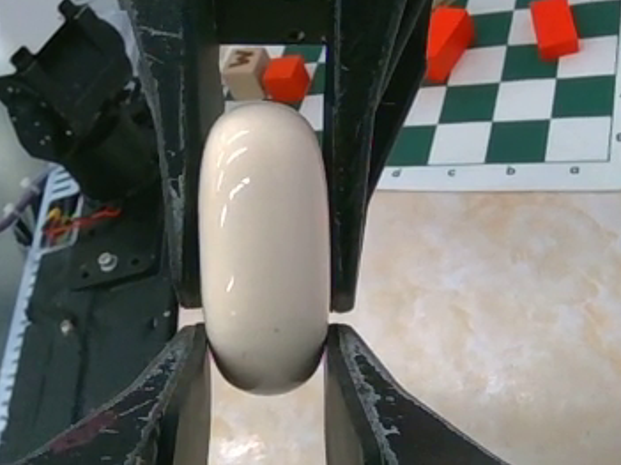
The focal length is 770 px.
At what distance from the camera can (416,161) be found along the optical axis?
51.1 centimetres

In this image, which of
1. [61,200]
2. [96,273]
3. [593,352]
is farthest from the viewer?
[61,200]

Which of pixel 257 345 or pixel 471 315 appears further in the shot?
pixel 471 315

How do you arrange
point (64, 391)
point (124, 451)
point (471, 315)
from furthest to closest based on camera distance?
point (64, 391)
point (471, 315)
point (124, 451)

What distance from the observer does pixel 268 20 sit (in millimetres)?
190

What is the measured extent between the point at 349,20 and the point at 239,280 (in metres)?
0.05

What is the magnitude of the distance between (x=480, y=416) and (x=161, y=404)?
0.32 m

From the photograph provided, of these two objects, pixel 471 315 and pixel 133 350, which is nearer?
pixel 471 315

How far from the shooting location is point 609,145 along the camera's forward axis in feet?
1.53

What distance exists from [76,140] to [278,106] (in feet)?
1.34

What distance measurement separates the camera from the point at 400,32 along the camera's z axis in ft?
0.51

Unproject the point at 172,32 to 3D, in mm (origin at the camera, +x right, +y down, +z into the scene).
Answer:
(-27, -39, 147)

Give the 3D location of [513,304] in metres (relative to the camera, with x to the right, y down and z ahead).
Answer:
(0.111, 0.040, 0.424)

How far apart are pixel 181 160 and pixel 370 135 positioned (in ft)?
0.12

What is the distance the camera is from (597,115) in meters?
0.48

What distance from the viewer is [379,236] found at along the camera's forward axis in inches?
19.14

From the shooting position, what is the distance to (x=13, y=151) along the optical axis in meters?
0.68

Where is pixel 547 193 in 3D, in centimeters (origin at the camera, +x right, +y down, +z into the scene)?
(14.1, -2.3, 46.2)

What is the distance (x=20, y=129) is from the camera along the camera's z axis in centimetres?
50.3

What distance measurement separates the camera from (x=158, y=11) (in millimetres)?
146

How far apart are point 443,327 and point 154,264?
0.21 metres

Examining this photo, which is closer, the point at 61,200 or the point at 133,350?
the point at 133,350

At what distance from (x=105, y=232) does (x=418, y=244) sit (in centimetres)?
23.6
